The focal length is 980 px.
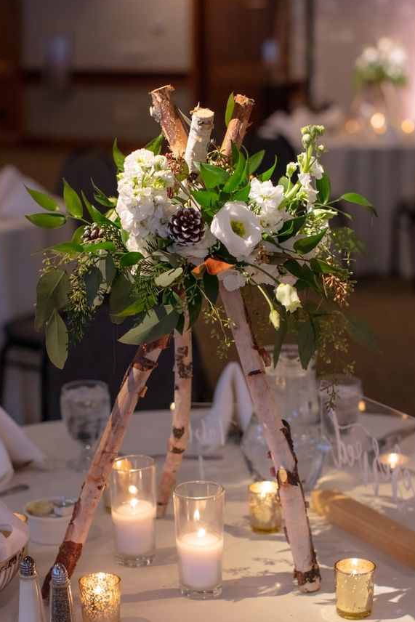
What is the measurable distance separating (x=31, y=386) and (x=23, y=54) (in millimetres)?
8963

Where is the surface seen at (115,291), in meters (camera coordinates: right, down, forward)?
(-0.12, -0.03, 1.27)

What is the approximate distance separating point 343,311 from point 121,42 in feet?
35.7

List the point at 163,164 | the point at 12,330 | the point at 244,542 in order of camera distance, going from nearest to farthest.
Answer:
the point at 163,164, the point at 244,542, the point at 12,330

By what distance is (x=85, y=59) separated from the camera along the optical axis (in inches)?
470

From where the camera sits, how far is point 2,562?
1.28 metres

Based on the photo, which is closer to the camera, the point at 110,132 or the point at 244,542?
the point at 244,542

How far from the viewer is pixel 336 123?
26.7 ft

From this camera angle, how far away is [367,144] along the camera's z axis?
24.1ft

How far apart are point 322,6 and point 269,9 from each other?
3.75 feet

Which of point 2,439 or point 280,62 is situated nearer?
point 2,439

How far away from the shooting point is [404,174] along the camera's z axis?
7227 mm

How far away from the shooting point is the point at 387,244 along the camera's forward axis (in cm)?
740

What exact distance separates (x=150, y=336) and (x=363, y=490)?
0.65m

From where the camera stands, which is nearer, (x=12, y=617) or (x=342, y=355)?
(x=12, y=617)

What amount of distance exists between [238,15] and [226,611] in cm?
1042

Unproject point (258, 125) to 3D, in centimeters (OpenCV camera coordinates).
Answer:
(55, -200, 1063)

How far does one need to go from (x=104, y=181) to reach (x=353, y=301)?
89.5 inches

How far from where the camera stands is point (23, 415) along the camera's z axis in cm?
409

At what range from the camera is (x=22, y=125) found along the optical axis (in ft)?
40.5

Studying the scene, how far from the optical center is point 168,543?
153 centimetres

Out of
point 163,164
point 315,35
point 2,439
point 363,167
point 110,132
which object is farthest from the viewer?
point 110,132

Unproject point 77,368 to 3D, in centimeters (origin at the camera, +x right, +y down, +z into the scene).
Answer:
(-31, 14, 234)
